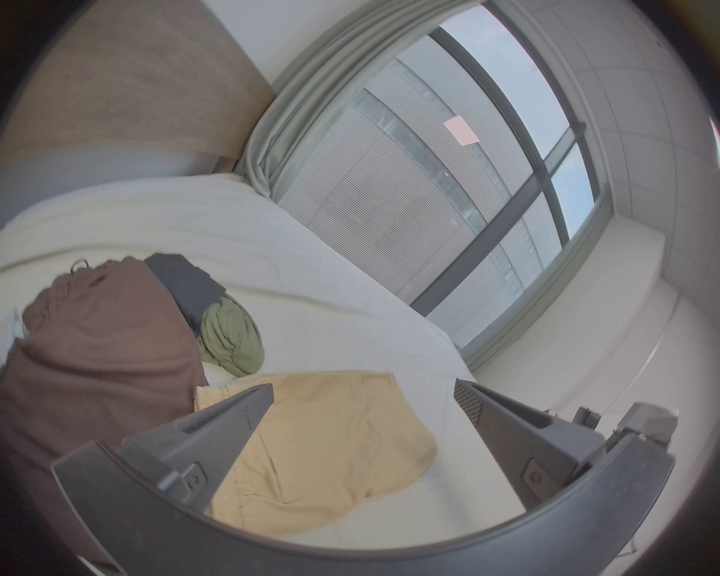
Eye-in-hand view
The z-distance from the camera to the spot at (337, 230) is 123.1 cm.
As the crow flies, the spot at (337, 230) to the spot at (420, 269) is 70.0 cm.
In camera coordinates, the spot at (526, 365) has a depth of 146.9 cm.
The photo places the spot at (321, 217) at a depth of 117.0 cm.
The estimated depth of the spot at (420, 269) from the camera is 146.5 cm.
